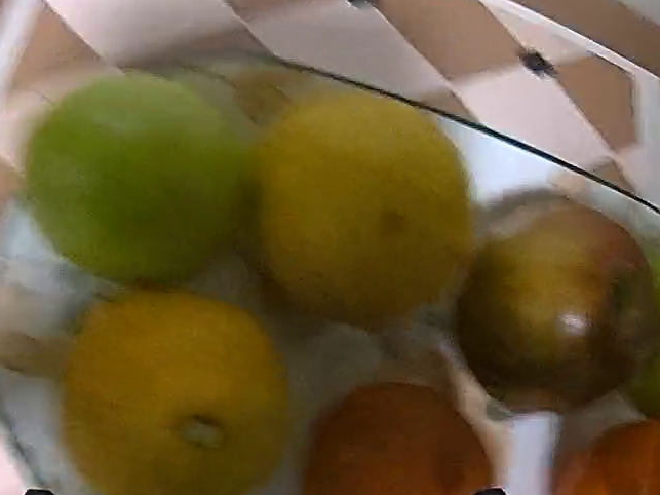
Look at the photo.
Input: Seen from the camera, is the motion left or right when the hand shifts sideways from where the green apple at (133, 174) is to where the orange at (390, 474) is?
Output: right
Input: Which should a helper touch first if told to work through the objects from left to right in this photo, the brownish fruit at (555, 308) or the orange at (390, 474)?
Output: the orange
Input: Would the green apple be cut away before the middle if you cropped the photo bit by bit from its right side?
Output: no
